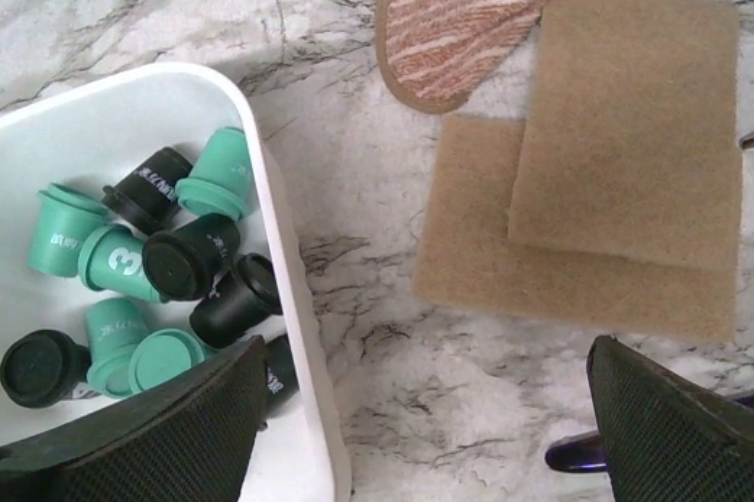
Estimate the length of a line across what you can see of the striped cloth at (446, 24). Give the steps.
Real size ~ 8.7 cm
Edge pixels: (378, 24), (533, 24)
Apparent size = 533 - 378 = 155 px
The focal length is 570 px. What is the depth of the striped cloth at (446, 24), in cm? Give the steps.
Distance = focal length * real size / apparent size = 570 * 8.7 / 155 = 32.0 cm
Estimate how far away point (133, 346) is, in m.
0.264
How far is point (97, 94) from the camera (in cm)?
26.4
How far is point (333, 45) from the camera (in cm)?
32.7
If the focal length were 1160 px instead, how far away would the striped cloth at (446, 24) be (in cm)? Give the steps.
Distance = focal length * real size / apparent size = 1160 * 8.7 / 155 = 65.1 cm
